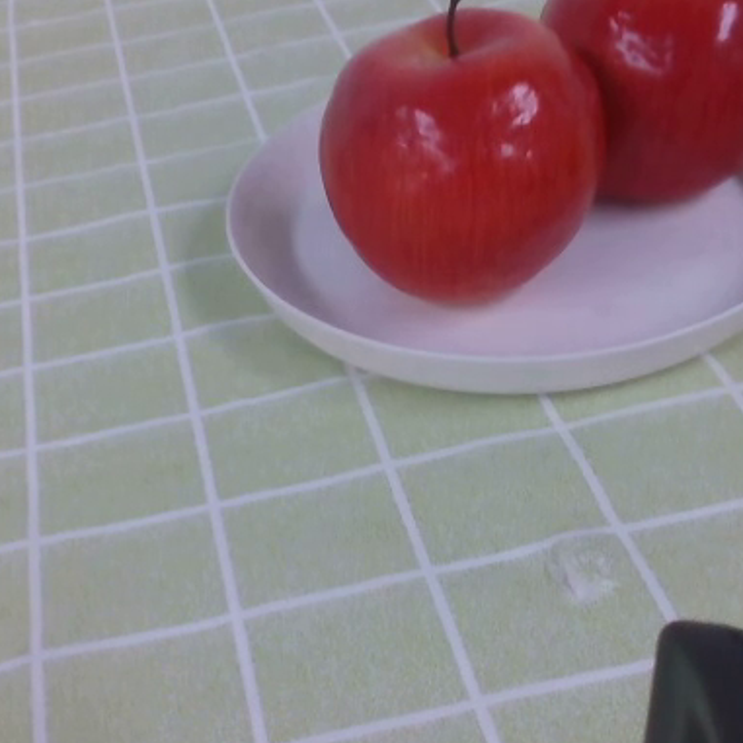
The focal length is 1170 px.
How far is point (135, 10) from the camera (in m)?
0.57
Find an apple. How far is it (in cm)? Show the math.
Position in the image: (461, 127)
Endpoints: (339, 227), (590, 77)
Apparent size = sqrt((590 - 339)**2 + (227 - 77)**2) = 292 px
Actual size ~ 7.9 cm
Depth = focal length * actual size / apparent size = 1170 * 7.9 / 292 = 31.7 cm
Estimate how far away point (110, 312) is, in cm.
38.7
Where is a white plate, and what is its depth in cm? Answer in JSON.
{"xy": [650, 287], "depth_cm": 35.3}
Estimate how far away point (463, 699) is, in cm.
25.7
